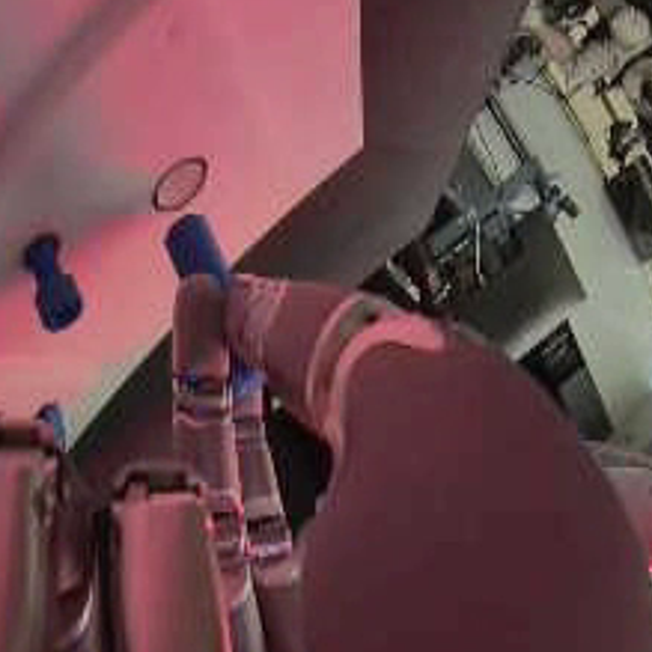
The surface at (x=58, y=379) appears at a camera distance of 17.0 centimetres.
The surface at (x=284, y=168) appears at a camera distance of 19.1 centimetres.
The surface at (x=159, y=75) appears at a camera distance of 9.7 centimetres.
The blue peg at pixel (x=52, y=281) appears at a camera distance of 9.9 centimetres.
